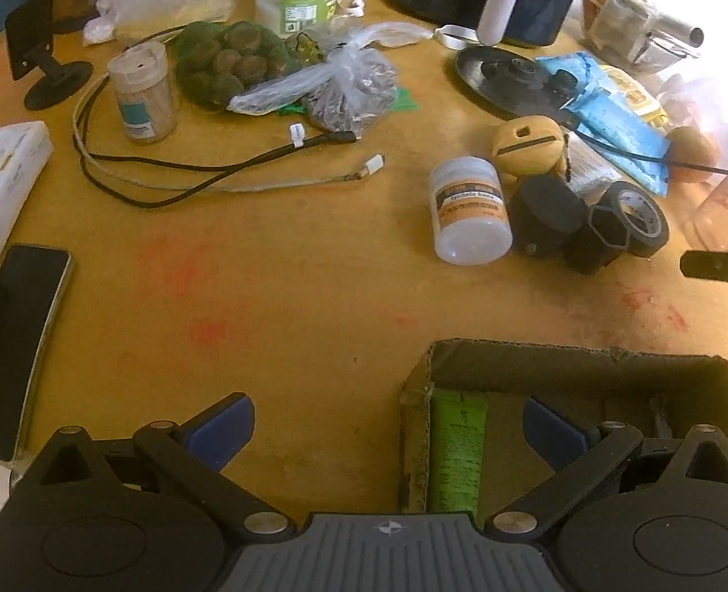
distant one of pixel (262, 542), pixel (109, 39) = pixel (109, 39)
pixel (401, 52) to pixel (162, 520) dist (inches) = 17.7
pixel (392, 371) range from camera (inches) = 9.7
